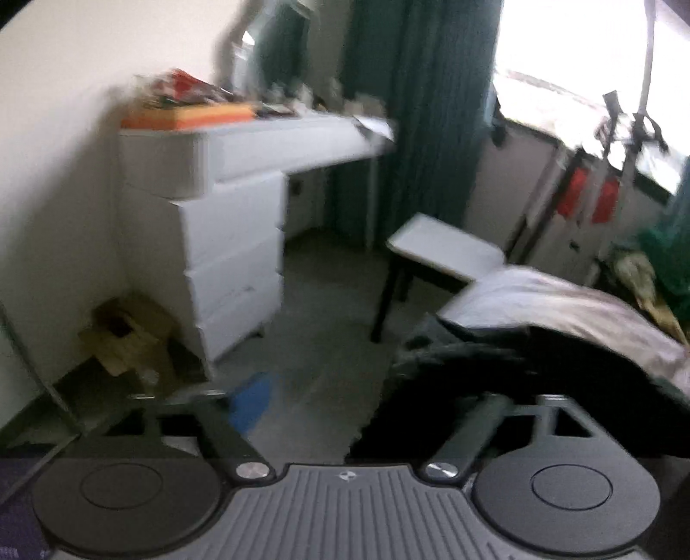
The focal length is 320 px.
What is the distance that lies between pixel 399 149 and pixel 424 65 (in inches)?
18.74

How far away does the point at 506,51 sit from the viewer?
117.2cm

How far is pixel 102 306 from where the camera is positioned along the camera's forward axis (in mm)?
861

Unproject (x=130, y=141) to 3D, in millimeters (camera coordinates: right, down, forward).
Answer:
(-597, -440, 647)

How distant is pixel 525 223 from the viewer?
3.461 ft

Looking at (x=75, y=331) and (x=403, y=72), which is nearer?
(x=75, y=331)

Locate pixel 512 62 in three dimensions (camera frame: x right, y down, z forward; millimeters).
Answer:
(884, -1289, 1197)

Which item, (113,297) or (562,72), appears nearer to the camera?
(113,297)

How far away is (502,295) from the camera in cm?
46.4

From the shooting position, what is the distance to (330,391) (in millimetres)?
1056

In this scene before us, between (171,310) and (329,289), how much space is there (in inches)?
30.07

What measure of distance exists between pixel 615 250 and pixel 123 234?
6.376 feet

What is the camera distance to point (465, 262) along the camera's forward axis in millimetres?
1006

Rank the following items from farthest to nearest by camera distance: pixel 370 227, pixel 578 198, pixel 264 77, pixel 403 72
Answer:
pixel 370 227 > pixel 403 72 > pixel 264 77 > pixel 578 198

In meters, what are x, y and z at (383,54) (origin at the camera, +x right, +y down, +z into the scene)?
(0.182, -1.272, 1.284)

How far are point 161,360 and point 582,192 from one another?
1.55m

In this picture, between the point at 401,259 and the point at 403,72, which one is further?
the point at 403,72

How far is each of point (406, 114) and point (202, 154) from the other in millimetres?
1181

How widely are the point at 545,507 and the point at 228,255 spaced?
88.5cm

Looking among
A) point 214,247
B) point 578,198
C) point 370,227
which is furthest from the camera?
point 370,227

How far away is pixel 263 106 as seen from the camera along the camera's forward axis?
90.8 cm

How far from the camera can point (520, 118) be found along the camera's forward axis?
4.475 ft

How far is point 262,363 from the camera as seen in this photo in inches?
43.41
